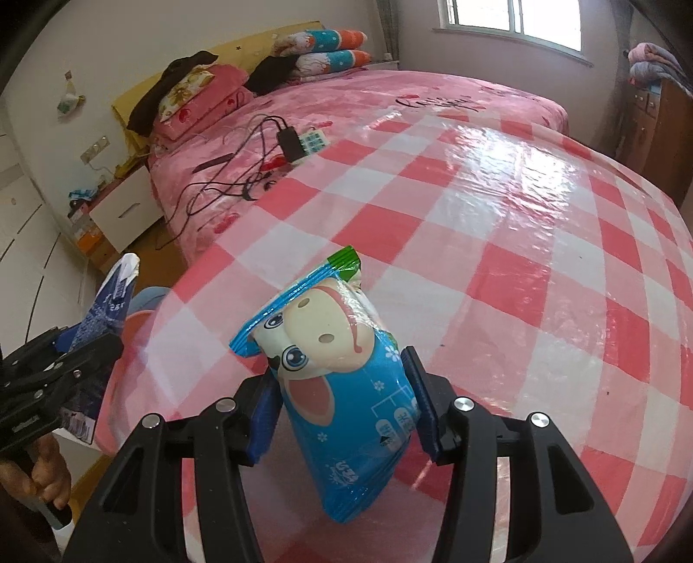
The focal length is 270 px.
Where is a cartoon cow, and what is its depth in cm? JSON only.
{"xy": [323, 333], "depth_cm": 9.8}
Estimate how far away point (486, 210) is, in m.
0.206
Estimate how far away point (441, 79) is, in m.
1.081
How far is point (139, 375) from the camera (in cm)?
14.4
